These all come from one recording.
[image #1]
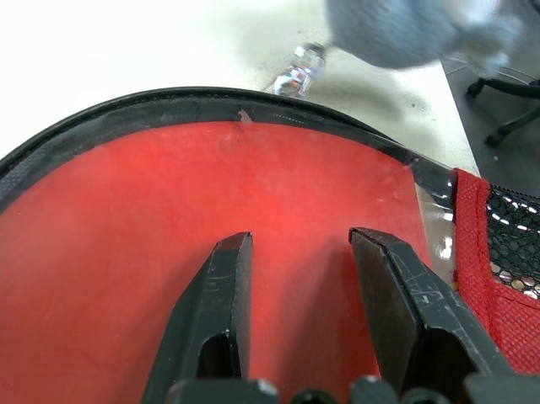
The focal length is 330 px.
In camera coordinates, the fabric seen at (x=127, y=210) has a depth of 10.4 centimeters.
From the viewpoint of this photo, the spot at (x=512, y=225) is 12.4 centimeters away.
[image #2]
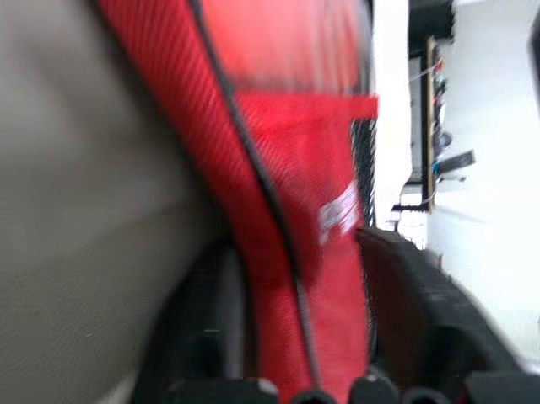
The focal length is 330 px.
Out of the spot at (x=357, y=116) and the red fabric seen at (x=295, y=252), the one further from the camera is the spot at (x=357, y=116).
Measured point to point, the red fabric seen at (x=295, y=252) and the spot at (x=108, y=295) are 4.9 centimeters apart.
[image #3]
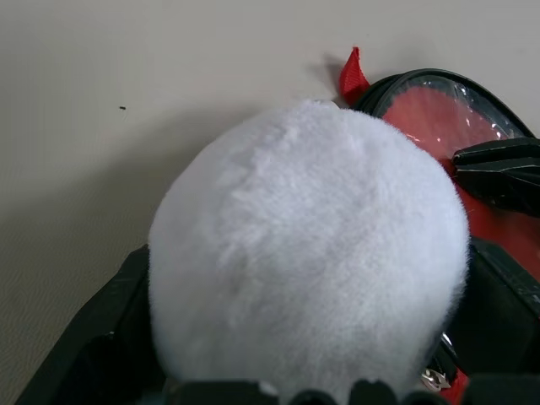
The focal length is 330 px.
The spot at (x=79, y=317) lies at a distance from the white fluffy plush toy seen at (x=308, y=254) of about 4.5 centimeters.
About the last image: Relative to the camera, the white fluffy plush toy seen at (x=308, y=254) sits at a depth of 6.0 centimeters.
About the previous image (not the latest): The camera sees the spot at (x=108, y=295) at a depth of 7.6 centimeters.
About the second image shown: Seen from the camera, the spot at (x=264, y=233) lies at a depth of 8.8 centimeters.
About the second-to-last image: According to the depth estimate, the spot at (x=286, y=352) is 10.0 centimeters from the camera.
